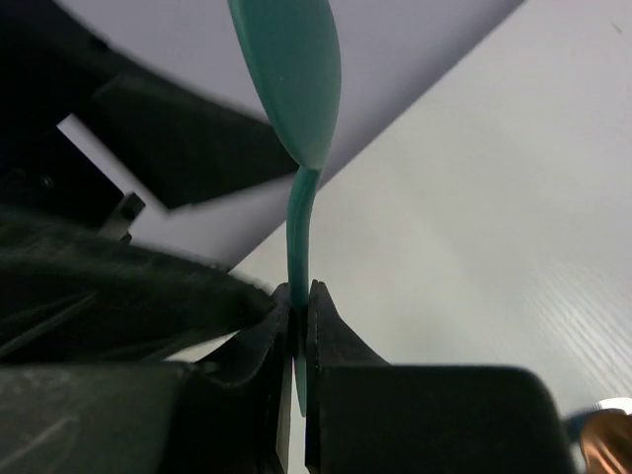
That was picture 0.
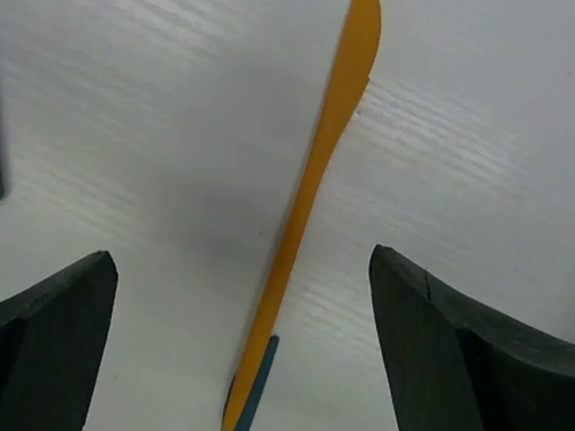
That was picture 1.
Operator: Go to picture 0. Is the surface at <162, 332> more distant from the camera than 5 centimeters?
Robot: yes
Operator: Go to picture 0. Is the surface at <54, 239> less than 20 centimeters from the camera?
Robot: yes
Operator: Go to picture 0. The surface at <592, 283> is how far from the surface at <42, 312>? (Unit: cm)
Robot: Around 32.5 centimeters, point to point.
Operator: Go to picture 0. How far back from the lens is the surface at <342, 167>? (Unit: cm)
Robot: 57.4 centimeters.
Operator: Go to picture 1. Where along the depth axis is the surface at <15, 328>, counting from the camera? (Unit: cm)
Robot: Depth: 8.9 centimeters.
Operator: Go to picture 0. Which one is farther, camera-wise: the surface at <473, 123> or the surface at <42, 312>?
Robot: The surface at <473, 123>.
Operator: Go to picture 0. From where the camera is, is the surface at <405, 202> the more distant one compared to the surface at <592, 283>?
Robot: yes
